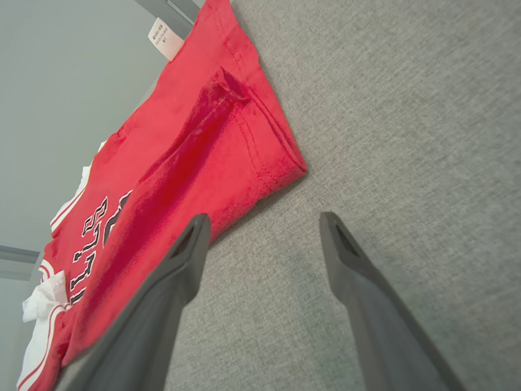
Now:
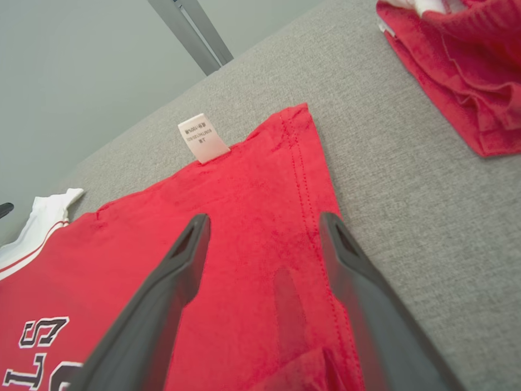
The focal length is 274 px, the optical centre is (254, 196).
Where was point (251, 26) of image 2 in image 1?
out of view
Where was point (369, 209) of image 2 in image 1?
[344, 31]
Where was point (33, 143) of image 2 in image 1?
[65, 161]
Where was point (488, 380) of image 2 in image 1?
[472, 96]
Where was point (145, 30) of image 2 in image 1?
[131, 23]
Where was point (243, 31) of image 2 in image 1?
out of view
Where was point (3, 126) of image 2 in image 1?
[36, 152]
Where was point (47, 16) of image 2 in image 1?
[45, 36]
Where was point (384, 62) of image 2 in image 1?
out of view
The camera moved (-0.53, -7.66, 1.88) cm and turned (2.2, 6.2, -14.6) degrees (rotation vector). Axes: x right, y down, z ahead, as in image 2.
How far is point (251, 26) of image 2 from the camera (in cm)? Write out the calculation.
Same point in image 1: out of view, so can't triangulate
Depth ≈ 55.8 cm
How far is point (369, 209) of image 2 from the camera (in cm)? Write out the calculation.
Same point in image 1: (344, 31)
Lens distortion: small
Without the rotation = (344, 31) rotated by (-2.2, -6.2, 14.6) degrees = (346, 73)
Disparity in y = 73 − 209 = -136 px
Pixels from centre = 73 − 196 = -123 px
Depth = (focal length × move down − pixels from centre × move ahead) ÷ disparity = (274 × (-7.66) − (-123) × 1.88) ÷ (-136) = (-2098.84 − (-231.24)) ÷ (-136) = -1867.6 ÷ (-136) = 13.7 cm
